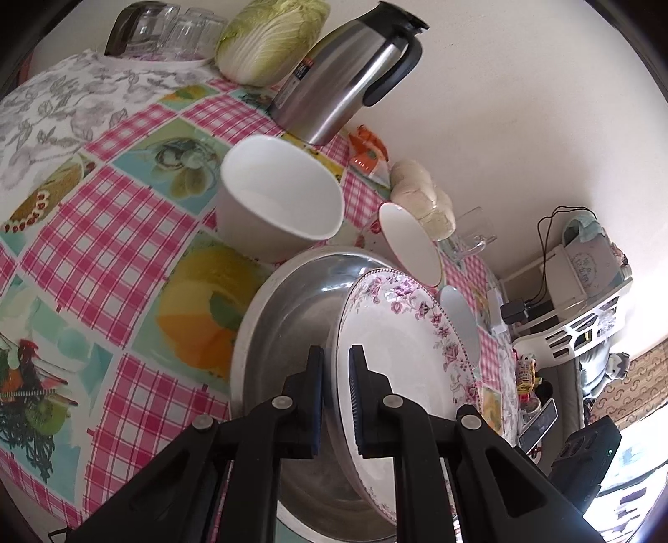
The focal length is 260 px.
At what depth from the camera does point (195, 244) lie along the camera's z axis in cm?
18.4

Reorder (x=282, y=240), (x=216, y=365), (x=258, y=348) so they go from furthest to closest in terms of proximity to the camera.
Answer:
(x=282, y=240), (x=216, y=365), (x=258, y=348)

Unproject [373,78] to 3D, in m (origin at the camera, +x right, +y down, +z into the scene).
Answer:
(0.057, -0.301, 0.275)

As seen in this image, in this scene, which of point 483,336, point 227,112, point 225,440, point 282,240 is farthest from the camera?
point 483,336

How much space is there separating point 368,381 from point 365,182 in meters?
0.38

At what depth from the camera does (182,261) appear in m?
0.17

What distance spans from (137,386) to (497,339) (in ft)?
2.20

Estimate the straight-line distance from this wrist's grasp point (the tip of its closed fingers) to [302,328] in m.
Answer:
0.04

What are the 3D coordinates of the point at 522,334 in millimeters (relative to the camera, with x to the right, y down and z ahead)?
(602, 151, 643)

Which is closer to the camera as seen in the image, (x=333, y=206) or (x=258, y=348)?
(x=258, y=348)

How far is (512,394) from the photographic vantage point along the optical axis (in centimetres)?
47.9

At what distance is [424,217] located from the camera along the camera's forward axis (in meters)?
0.43

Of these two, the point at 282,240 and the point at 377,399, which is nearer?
the point at 377,399

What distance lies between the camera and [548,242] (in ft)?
2.04

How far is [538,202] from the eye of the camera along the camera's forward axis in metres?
0.54

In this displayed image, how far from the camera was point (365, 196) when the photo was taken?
382 mm

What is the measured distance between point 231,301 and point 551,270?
0.90 m

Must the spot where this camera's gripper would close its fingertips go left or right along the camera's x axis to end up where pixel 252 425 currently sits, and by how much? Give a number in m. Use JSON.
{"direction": "left", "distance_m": 0.024}

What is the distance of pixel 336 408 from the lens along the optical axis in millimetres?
96

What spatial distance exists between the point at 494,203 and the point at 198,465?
782 mm

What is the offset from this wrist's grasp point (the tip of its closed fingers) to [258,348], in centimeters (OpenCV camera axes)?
(-4.0, -0.2, 0.1)

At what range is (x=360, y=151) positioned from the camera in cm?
38.7

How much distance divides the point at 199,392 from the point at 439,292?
10.61 inches

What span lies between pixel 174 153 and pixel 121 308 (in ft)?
0.55

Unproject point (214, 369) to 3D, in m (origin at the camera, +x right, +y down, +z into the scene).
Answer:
(-0.081, 0.056, 0.156)

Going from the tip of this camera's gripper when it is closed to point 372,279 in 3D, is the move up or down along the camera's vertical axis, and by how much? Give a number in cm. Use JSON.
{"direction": "up", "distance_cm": 4.0}

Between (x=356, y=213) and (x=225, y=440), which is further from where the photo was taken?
(x=356, y=213)
